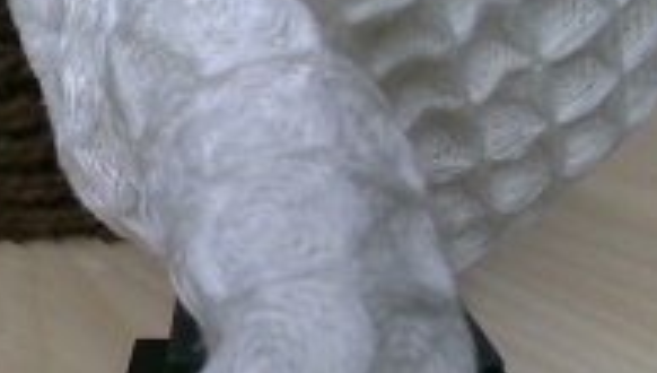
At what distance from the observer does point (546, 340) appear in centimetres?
17.8

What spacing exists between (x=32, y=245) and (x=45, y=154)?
0.125ft

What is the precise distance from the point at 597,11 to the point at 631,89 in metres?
0.014

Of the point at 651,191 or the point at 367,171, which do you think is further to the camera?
the point at 651,191

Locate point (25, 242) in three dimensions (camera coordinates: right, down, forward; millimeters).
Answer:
(-82, 15, 189)

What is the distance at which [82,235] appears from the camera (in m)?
0.188

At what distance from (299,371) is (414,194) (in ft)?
0.074

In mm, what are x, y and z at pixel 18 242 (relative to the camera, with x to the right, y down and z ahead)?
(-84, 15, 189)

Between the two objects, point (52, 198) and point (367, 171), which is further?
point (52, 198)

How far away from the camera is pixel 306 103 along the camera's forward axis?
0.248 ft

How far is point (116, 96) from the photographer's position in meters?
0.089

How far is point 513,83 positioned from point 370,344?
0.152ft

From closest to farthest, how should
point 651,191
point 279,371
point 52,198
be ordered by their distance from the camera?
point 279,371
point 52,198
point 651,191

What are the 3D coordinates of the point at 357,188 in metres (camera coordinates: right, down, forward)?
(0.002, 0.000, 0.072)

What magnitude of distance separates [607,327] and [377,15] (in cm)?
12.3

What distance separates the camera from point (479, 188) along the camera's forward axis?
0.346 ft

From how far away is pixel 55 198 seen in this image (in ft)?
0.572

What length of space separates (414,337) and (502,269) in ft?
0.415

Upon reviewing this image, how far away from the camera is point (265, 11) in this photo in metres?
0.081

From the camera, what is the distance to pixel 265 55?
0.079 meters

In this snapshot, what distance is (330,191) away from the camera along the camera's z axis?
0.072 m

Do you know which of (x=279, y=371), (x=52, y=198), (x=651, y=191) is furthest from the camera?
(x=651, y=191)
